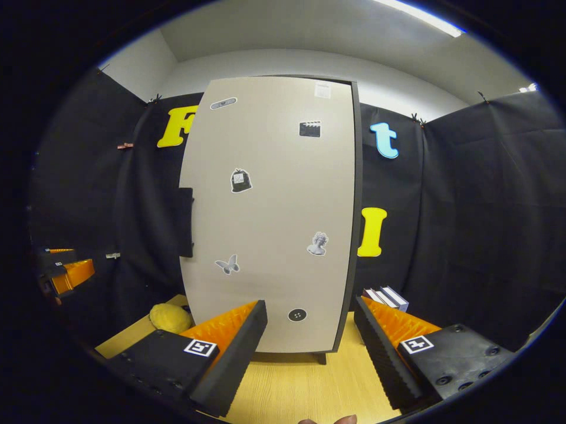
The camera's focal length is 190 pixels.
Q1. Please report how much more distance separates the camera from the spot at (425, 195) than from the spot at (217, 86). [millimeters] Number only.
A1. 605

